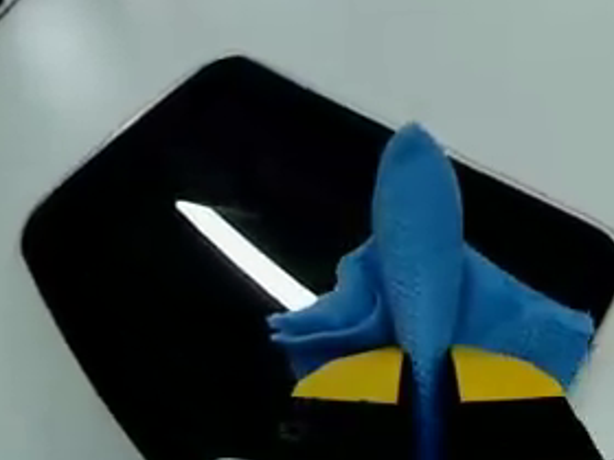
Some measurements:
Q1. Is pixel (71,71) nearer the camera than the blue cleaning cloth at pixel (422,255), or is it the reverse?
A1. blue cleaning cloth at pixel (422,255)

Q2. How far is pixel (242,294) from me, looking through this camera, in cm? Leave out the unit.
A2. 16.1

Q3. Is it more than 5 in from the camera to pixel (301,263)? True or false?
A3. true

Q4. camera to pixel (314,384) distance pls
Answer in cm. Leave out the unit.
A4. 9.5

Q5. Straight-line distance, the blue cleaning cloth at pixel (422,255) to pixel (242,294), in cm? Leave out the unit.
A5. 7.0

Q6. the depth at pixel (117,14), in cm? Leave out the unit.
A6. 33.8

